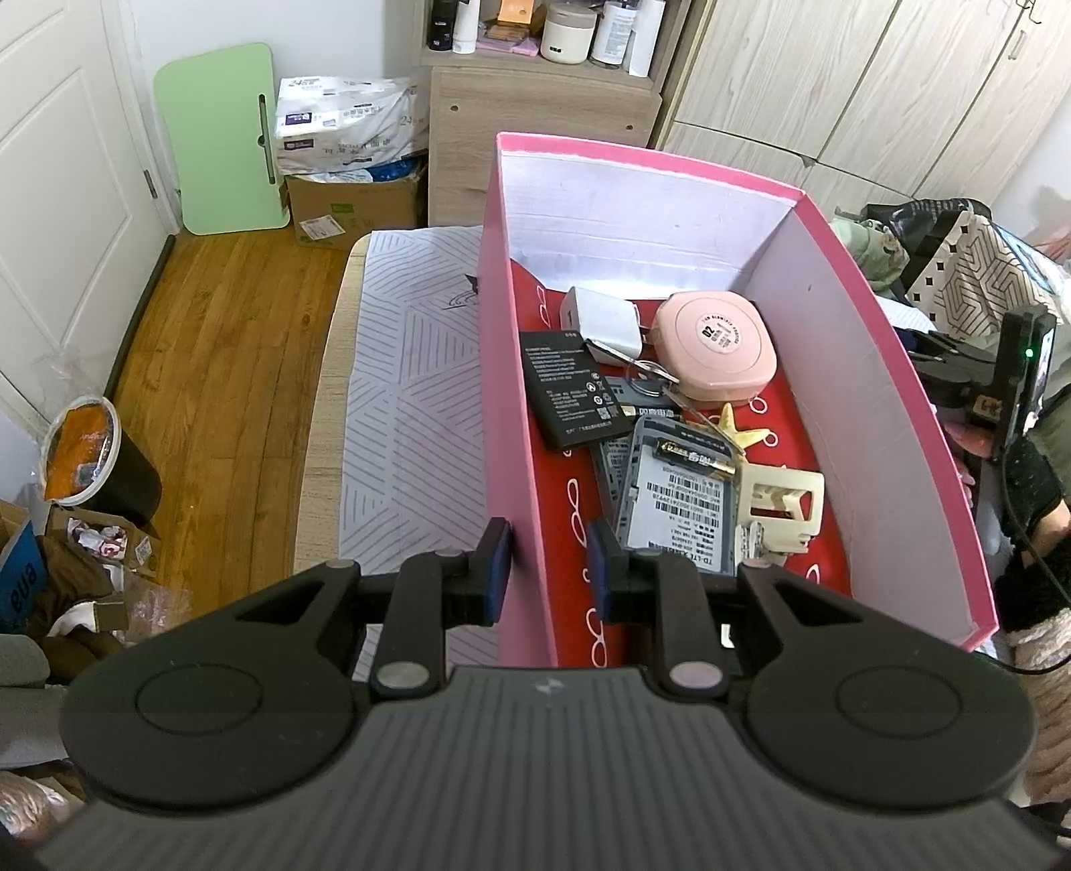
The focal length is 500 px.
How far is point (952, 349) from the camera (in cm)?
31.7
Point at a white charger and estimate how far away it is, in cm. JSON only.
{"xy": [602, 325], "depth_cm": 28.2}
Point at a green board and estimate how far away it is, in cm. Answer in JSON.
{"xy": [214, 135], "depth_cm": 100.9}
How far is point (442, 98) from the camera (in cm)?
82.3
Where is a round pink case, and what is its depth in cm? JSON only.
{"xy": [716, 345], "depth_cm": 28.6}
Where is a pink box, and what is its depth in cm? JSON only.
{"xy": [870, 374], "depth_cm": 24.0}
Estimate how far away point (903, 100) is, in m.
0.747
